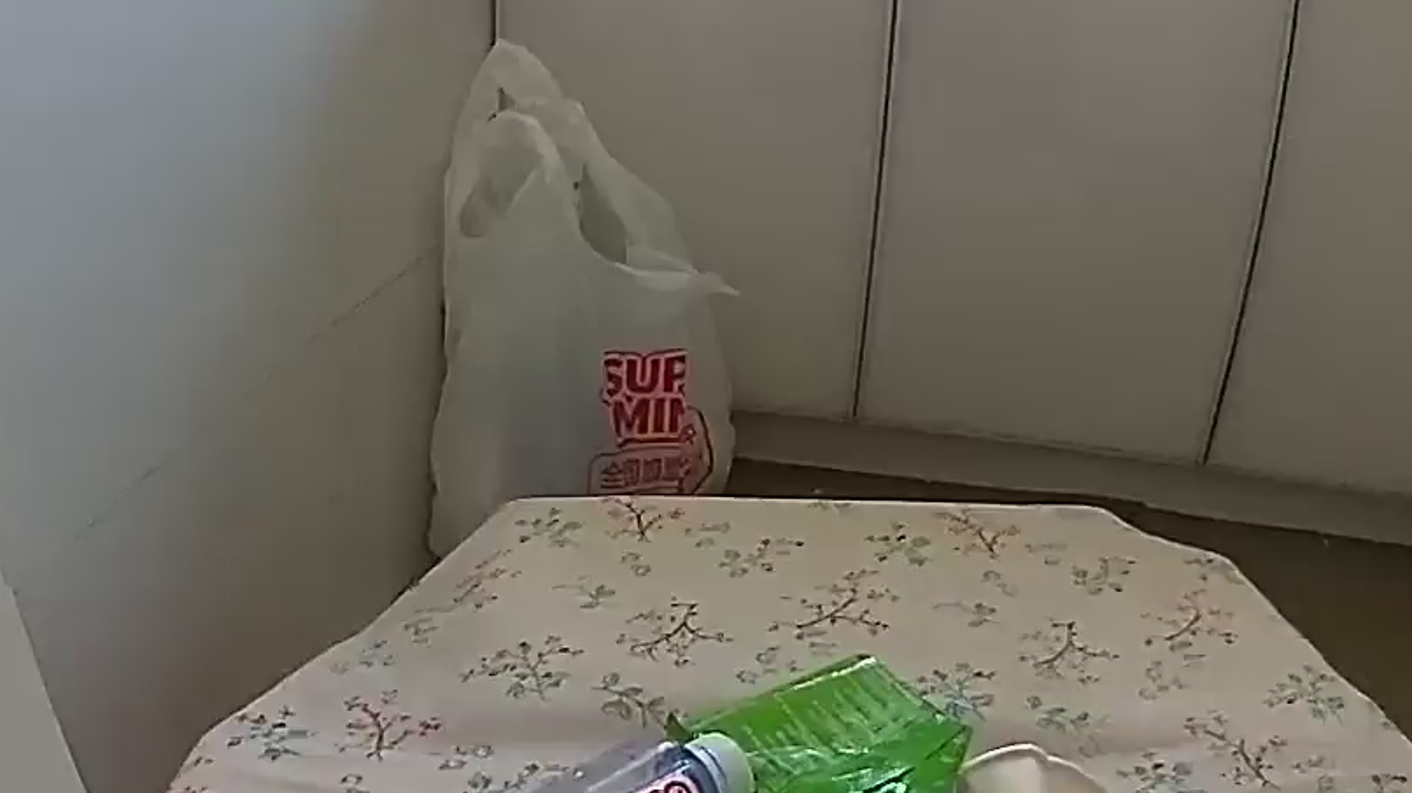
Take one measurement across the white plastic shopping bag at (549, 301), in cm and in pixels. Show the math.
True size ≈ 25.2 cm
Endpoints: (442, 299), (719, 306)
Size in the image = √((719 - 442)² + (306 - 299)²) = 277 px
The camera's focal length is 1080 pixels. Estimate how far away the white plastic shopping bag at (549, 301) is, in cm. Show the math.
Distance = focal length · true size / size in the image = 1080 · 25.2 / 277 = 98.3 cm
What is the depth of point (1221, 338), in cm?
104.4
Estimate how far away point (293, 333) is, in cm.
73.2
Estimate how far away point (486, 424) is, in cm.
95.6
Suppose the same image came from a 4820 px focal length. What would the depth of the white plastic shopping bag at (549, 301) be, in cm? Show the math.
Distance = focal length · true size / size in the image = 4820 · 25.2 / 277 = 438.5 cm
